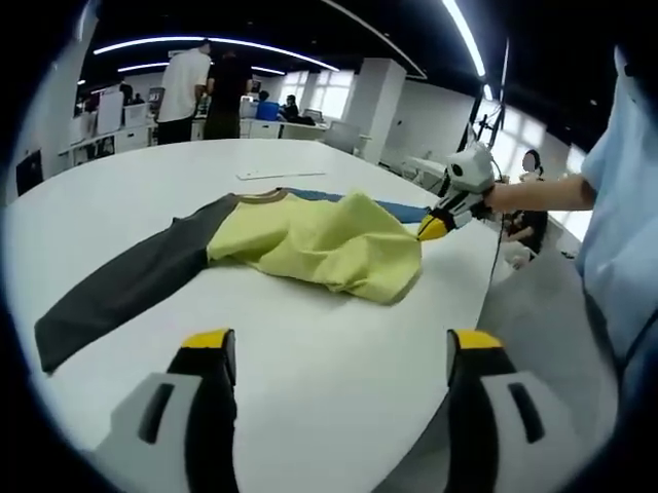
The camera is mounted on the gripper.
What's the distance to the white table at (308, 411) from the camera position? Reply in plain English. -> About 0.136 meters.
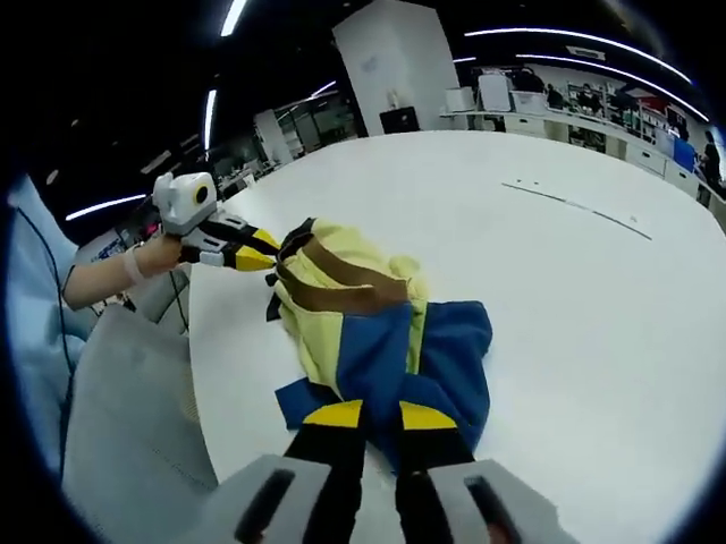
What's the distance to the spot at pixel (270, 299) from the camera position? Reply in plain English. -> About 0.292 meters.
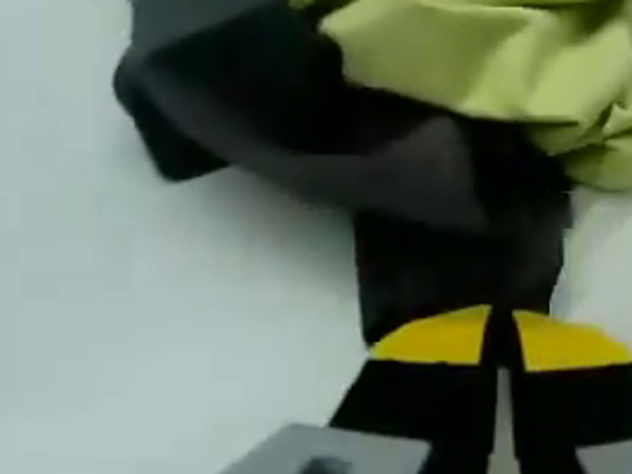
What's the distance to the spot at pixel (88, 55) from the camera position? Reply in plain English. -> About 0.227 meters.
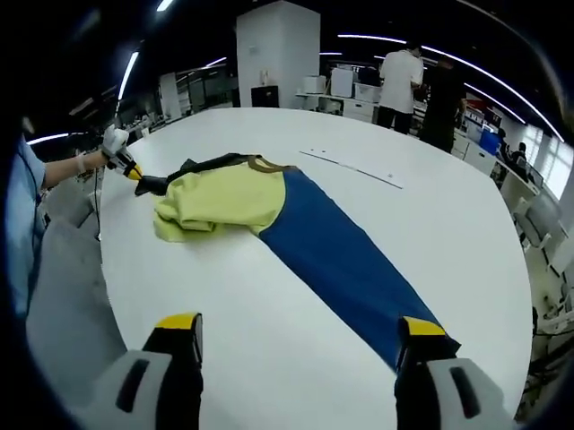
What's the distance to the garment at (296, 224) from the camera position? Reply in plain English. -> About 0.285 meters.
